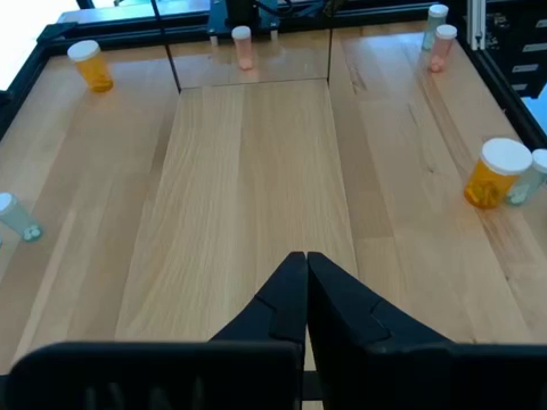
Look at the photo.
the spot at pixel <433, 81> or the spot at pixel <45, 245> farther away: The spot at pixel <433, 81>
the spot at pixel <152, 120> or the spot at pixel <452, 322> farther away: The spot at pixel <152, 120>
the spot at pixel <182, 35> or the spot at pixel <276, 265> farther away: The spot at pixel <182, 35>
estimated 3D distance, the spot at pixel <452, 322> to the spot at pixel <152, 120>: 461 millimeters
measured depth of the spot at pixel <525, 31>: 682 millimeters
